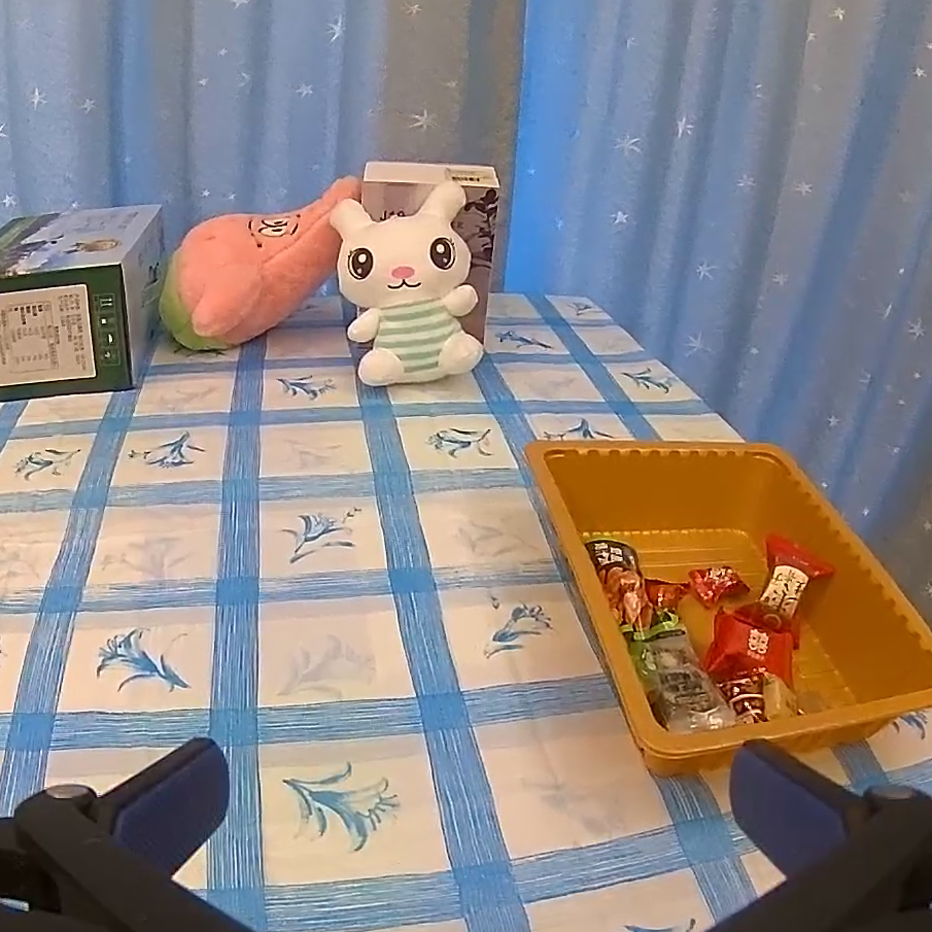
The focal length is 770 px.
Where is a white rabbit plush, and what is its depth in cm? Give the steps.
Pixel: (400, 268)
Edge pixels: (343, 295), (465, 277)
Span in pixels = sqrt((465 - 343)^2 + (295 - 277)^2) = 123 px
Physical span: about 11.6 cm
Depth = focal length * physical span / span in pixels = 770 * 11.6 / 123 = 72.6 cm
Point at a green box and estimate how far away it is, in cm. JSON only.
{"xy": [50, 310], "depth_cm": 60.8}
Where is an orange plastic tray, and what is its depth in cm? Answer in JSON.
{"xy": [692, 506], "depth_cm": 58.3}
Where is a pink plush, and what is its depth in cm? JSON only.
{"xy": [240, 273], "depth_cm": 70.0}
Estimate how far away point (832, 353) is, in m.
1.05
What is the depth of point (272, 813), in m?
0.37
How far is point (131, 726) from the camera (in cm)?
39.4
